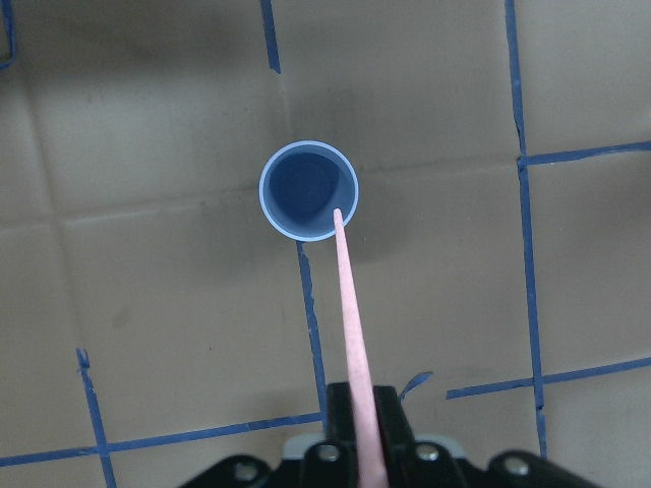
| camera range to the spot at (316, 165) | 46.7 centimeters. |
| the spot at (456, 292) range from camera | 50.3 centimeters. |
| viewer distance to the spot at (431, 257) | 49.6 centimeters. |
| the spot at (556, 191) depth estimate | 49.6 centimeters. |
| the spot at (428, 44) distance from viewpoint | 46.6 centimeters. |
